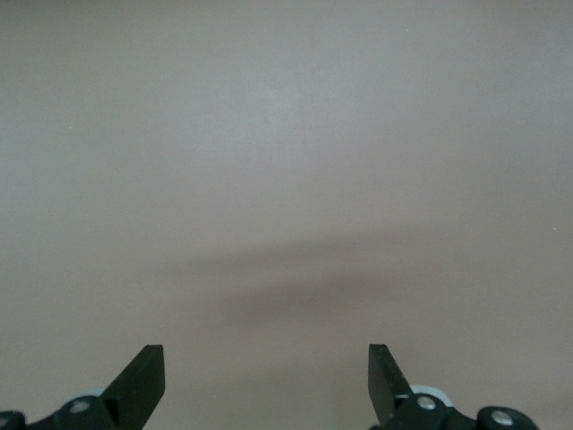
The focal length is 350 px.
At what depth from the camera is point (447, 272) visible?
612mm

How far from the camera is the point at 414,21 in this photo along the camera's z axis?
543mm

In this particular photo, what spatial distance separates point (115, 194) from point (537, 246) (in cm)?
73.7

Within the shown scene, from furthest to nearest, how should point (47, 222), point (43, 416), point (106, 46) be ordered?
point (43, 416)
point (47, 222)
point (106, 46)

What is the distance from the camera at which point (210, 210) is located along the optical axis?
23.16 inches

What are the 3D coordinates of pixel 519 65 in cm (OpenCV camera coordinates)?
(37.3, -24.7, 55.6)

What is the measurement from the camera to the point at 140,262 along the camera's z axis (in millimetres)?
601

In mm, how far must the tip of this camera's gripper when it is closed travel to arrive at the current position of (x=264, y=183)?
436

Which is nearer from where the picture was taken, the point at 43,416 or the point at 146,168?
the point at 146,168

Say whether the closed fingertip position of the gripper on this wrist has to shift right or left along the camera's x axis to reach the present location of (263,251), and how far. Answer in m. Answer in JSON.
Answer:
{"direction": "left", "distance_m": 0.034}

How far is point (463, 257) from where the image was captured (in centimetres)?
60.8

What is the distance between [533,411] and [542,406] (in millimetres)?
20

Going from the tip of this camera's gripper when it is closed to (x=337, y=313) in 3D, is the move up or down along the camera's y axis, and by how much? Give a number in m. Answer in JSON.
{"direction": "down", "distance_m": 0.108}

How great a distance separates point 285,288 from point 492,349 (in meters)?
0.40

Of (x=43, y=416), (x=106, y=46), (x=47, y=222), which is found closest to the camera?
(x=106, y=46)

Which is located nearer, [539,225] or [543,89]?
[543,89]

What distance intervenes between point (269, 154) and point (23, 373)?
600 mm

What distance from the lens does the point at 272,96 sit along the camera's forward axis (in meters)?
0.56

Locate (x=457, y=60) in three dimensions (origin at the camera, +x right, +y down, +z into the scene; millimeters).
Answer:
(270, -255, 554)

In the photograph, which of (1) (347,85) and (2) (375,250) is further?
(2) (375,250)

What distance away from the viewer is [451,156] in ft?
1.90

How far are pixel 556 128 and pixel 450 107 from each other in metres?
0.18

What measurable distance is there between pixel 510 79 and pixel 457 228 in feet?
0.84

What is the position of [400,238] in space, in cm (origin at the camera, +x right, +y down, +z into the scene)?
(19.3, 3.4, 60.1)

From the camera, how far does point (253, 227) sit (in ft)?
1.95

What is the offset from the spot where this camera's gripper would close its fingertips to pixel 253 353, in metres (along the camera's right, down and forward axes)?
(-0.054, 0.183, 0.467)

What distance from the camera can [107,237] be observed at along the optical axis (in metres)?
0.59
